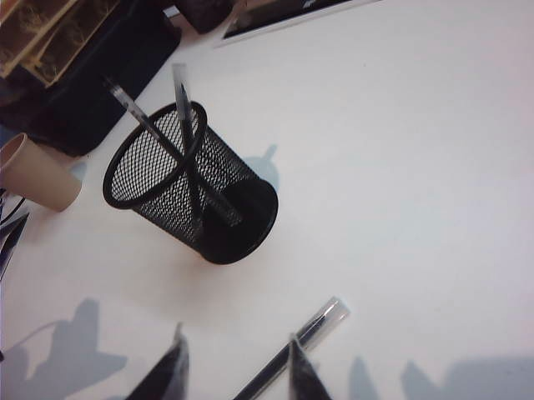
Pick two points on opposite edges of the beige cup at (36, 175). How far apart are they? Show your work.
Real span ~ 6.1 cm
Edges: (22, 196), (50, 156)
Apparent span = sqrt((50 - 22)**2 + (196 - 156)**2) = 49 px
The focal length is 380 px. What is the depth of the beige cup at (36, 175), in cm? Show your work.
Distance = focal length * real span / apparent span = 380 * 6.1 / 49 = 47.3 cm
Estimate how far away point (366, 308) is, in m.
0.219
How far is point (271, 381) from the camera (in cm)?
22.4
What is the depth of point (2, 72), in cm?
51.5
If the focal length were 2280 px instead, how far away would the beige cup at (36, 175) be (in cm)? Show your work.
Distance = focal length * real span / apparent span = 2280 * 6.1 / 49 = 283.8 cm
